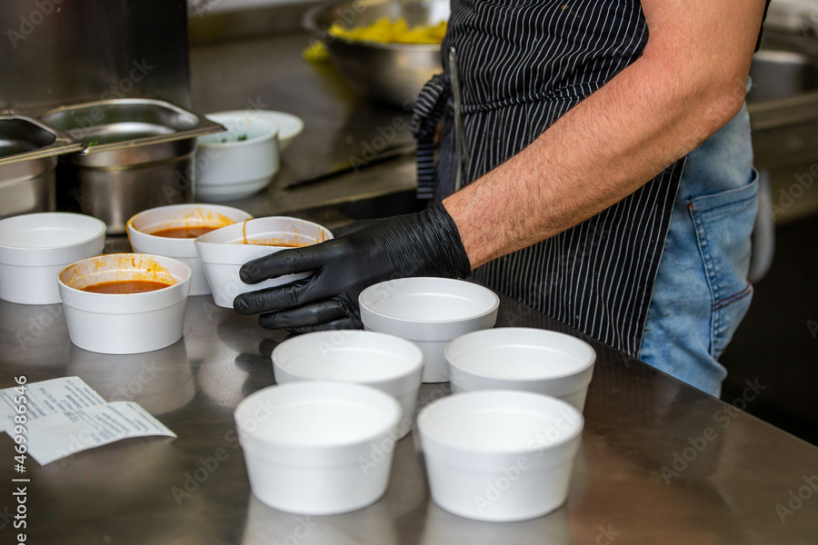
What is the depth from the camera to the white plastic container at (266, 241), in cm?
190.7
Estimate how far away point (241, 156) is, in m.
2.218
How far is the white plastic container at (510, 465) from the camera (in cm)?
158.8
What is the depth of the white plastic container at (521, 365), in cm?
172.2
